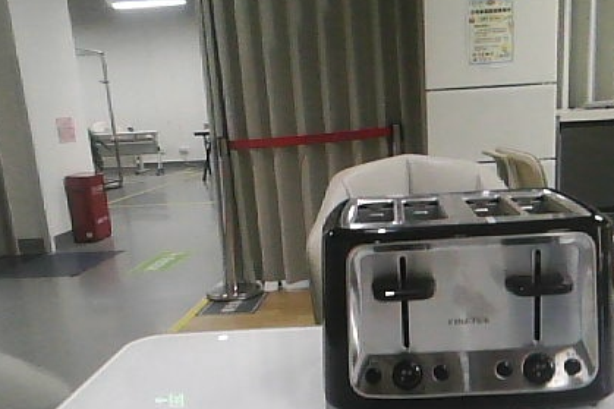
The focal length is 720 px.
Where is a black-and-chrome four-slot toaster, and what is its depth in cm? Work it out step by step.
Position in the image: (469, 301)
Edges: (325, 307), (613, 296)
Apparent span = √((613 − 325)² + (307 − 296)²) = 288 px
True span ≈ 25.0 cm
Depth = focal length × true span / apparent span = 720 × 25.0 / 288 = 62.5 cm
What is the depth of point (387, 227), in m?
0.612
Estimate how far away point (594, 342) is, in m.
0.627
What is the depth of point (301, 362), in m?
0.811
